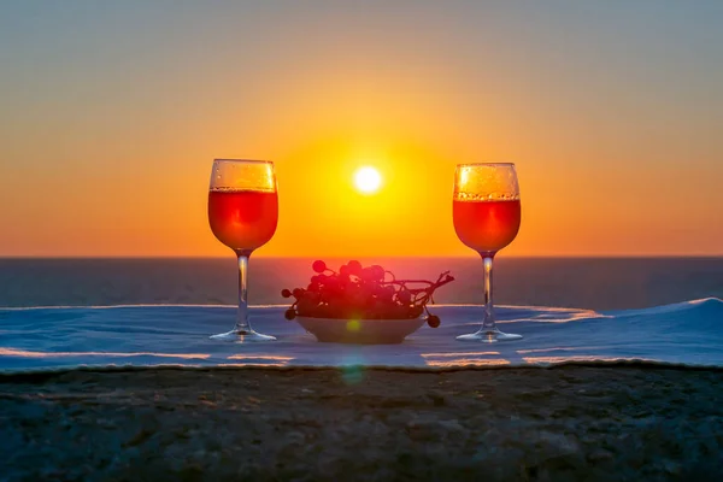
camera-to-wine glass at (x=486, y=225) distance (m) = 1.8
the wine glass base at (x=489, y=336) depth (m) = 1.6
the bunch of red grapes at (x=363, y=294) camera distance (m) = 1.6
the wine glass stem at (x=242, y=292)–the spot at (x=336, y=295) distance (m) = 0.2
